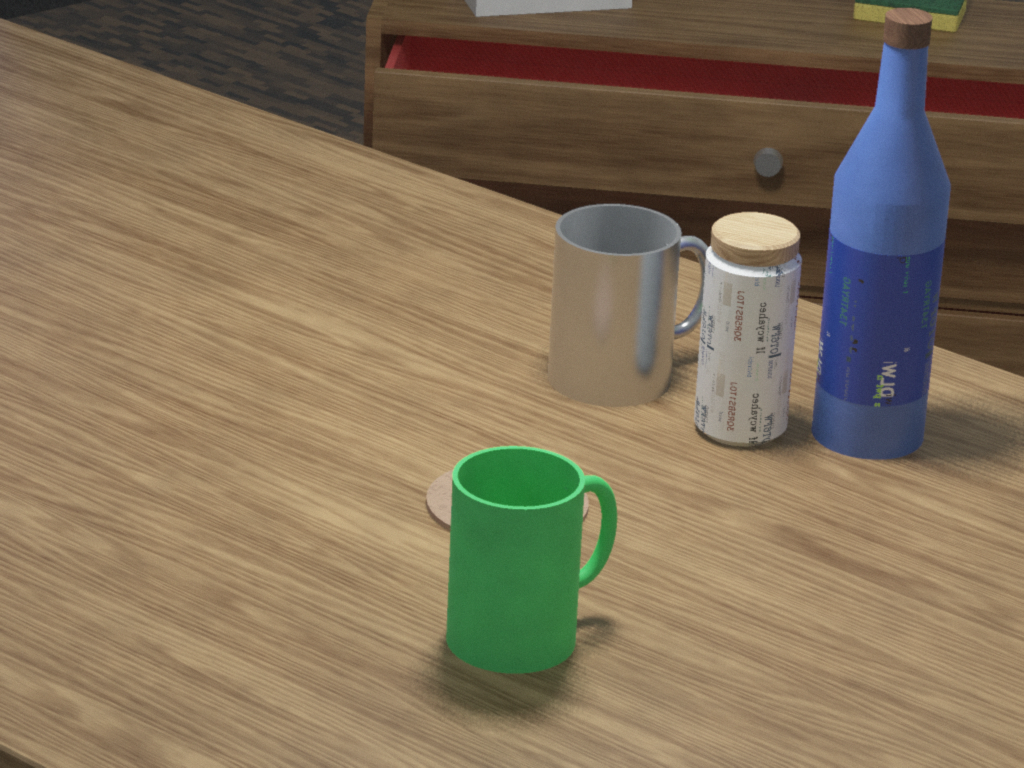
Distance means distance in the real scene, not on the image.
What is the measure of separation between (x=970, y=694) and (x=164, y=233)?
81.3cm

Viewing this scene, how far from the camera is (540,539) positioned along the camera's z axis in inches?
79.06

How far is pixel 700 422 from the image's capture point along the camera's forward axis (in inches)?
91.45

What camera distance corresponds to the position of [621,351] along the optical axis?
2.34 meters

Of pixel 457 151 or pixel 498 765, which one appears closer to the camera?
pixel 498 765

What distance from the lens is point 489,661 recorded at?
204.5 cm

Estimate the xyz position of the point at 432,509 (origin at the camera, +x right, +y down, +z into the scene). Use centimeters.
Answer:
(-5.1, 8.0, 221.3)

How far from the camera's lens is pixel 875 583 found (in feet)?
7.09

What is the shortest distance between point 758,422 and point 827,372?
2.23 inches

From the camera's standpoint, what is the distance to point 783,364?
2295 millimetres

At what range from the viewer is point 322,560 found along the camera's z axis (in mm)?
2157

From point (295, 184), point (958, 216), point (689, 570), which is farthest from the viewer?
point (958, 216)

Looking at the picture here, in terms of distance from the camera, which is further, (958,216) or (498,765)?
(958,216)

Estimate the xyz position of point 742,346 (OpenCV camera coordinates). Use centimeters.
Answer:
(15.2, -2.5, 227.8)

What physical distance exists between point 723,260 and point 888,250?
0.11 meters

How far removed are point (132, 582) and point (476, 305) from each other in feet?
1.52

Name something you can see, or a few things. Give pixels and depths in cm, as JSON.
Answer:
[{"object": "bottle", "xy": [884, 263], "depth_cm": 224.4}, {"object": "jar", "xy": [748, 329], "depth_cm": 227.2}]

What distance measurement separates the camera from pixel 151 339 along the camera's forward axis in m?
2.42
